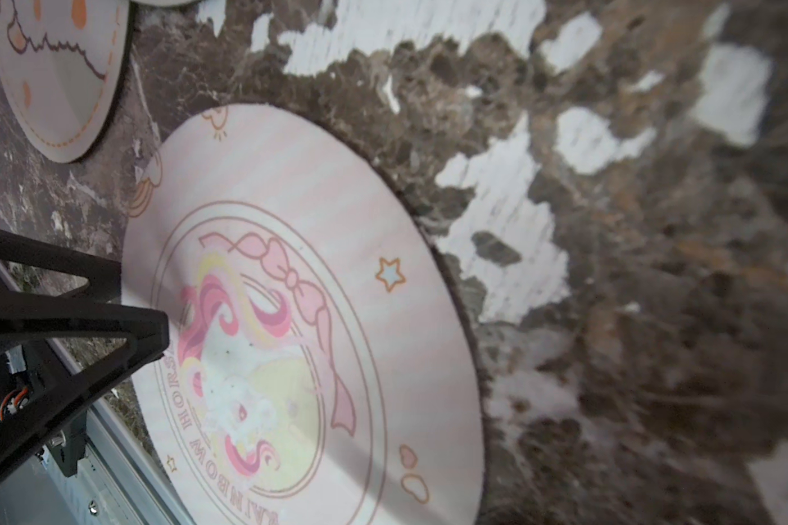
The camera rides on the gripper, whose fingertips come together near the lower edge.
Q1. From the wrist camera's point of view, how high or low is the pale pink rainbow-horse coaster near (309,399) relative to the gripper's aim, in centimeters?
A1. up by 0.6 cm

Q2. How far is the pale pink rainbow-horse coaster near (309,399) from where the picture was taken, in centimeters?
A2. 12.4 cm

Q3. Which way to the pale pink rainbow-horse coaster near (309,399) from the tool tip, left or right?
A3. left

